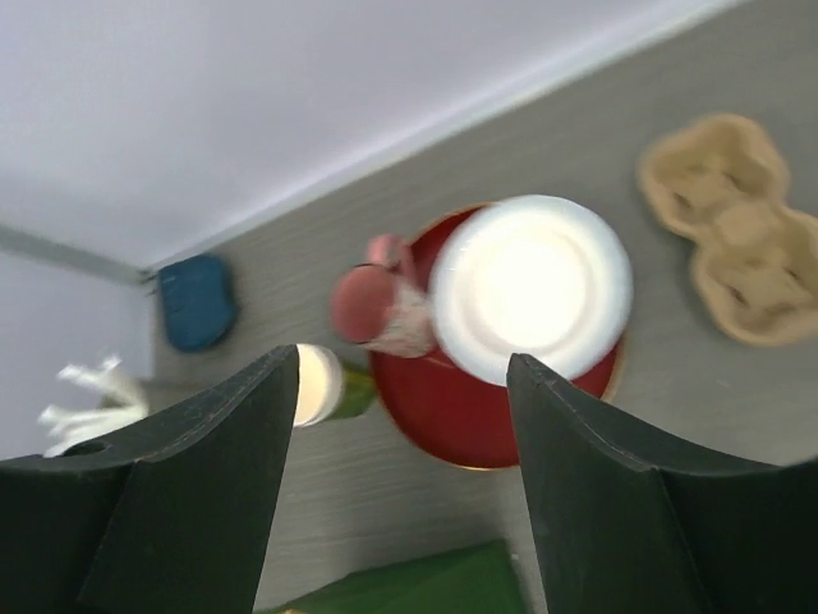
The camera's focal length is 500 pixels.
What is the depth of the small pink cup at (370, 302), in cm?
54.9
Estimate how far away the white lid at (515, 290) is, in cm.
52.5
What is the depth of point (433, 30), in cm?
55.2
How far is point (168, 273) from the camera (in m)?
0.859
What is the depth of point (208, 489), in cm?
8.6
